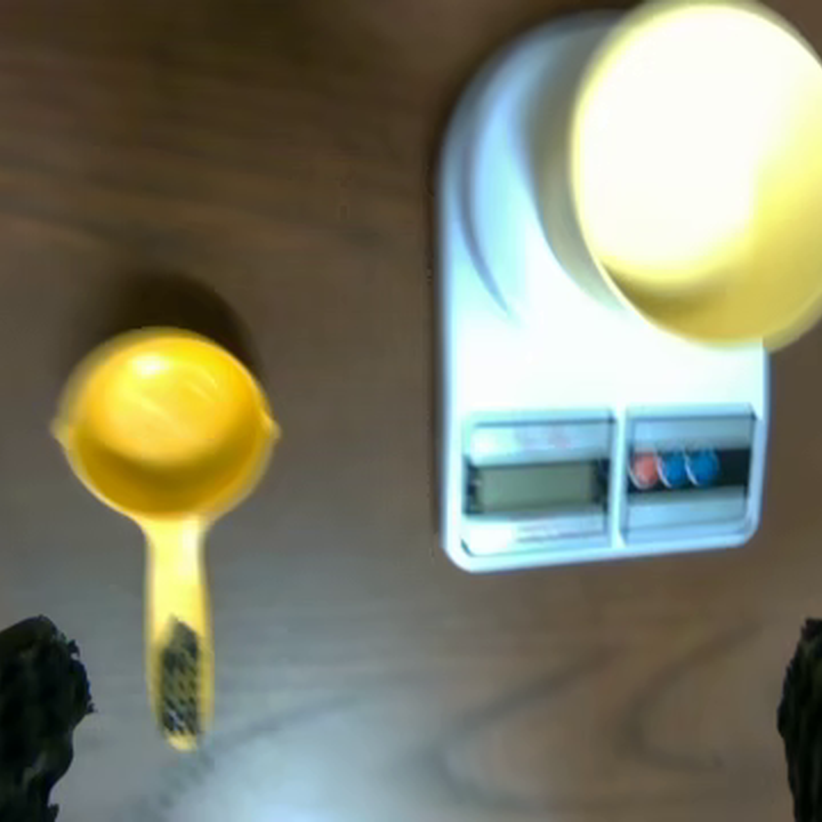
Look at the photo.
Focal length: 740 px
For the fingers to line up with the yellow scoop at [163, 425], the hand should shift 10.2 centimetres to the left.
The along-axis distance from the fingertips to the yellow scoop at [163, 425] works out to 17.2 centimetres.
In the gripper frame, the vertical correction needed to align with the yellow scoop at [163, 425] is 5.3 centimetres down.
